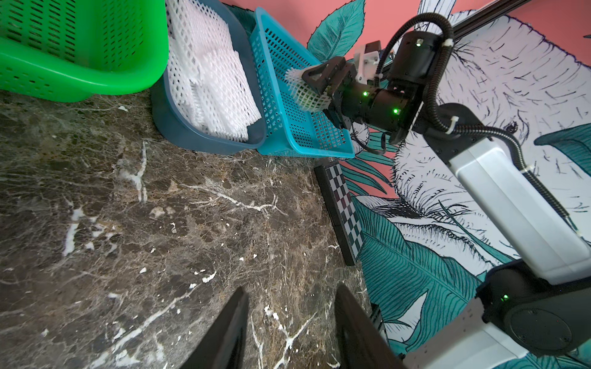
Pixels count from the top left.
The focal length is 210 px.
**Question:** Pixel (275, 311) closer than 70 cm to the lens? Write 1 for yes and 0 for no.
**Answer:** 1

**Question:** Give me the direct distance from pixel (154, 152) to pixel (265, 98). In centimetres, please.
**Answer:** Straight line: 18.9 cm.

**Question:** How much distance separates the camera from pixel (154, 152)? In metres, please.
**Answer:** 0.260 m, roughly.

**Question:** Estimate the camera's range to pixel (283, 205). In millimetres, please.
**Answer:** It's about 444 mm away.

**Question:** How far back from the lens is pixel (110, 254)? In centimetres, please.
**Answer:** Roughly 20.1 cm.

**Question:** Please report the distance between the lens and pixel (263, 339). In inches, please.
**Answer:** Around 12.3 in.

